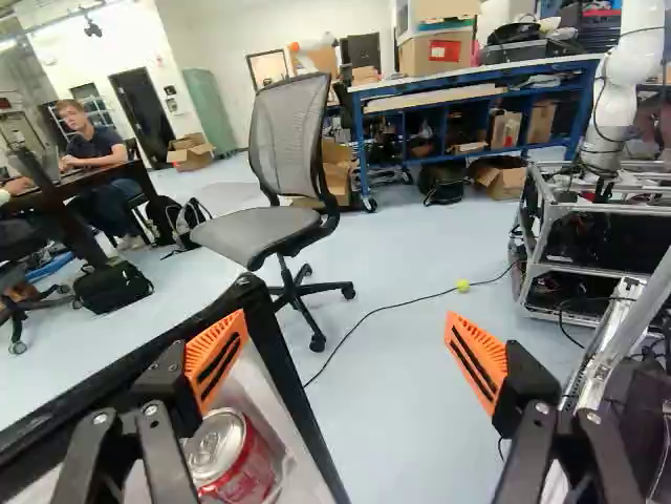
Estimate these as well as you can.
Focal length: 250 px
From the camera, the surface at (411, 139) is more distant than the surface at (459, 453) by 60.1 in.
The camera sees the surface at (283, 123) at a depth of 41.6 in.
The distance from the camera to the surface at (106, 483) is 3.4 in.
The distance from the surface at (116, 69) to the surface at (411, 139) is 258.3 in.
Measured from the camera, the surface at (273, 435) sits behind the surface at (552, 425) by 5.0 in.
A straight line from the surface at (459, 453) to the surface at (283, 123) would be 53.3 in long.
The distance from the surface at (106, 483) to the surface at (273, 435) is 6.2 in.
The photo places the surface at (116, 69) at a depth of 194.6 in.
